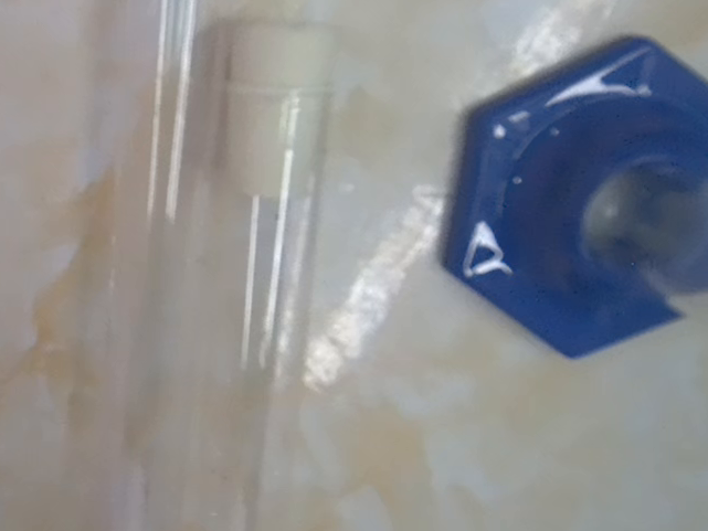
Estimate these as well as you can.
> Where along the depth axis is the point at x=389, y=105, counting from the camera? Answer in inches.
4.8 in
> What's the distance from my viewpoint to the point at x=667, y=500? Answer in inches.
6.0 in
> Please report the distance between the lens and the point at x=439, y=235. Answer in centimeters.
12.9 cm
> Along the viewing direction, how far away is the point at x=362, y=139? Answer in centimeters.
12.2 cm
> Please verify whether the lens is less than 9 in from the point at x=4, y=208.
yes
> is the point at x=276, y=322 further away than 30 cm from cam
no
